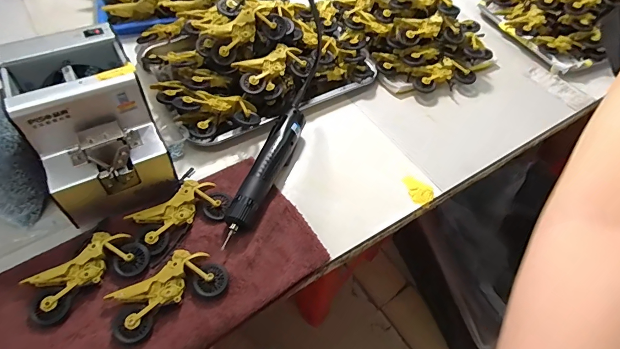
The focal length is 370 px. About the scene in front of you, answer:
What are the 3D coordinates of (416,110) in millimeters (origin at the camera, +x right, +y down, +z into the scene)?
(177, -107, 614)

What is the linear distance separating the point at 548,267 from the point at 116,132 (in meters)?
0.41

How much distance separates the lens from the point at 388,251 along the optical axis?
4.085ft

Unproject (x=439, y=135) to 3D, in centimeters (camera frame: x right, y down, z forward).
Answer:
(20.5, -6.2, 58.6)

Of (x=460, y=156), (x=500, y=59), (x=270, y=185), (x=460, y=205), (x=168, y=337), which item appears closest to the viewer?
(x=168, y=337)

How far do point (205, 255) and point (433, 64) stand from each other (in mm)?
491

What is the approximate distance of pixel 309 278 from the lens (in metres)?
0.43

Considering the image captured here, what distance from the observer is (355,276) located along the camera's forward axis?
3.926 ft

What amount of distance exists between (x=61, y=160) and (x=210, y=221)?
174mm

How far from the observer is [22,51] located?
16.06 inches

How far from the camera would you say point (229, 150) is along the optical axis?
21.07 inches

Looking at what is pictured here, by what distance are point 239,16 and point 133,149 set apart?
0.842ft

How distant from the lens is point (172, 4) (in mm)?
651

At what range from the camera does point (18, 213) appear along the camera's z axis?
42.4 cm

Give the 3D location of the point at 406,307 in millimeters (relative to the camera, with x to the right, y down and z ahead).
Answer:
(303, 420, 1166)

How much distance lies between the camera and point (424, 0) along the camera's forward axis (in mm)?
629

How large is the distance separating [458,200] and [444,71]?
0.46 metres

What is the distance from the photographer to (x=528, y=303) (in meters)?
0.21

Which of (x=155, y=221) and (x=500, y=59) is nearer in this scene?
(x=155, y=221)

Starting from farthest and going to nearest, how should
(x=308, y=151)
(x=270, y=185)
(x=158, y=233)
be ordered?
(x=308, y=151), (x=270, y=185), (x=158, y=233)

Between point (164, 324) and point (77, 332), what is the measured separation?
0.275ft

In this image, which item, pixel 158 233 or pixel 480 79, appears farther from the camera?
pixel 480 79

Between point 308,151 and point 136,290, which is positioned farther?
point 308,151
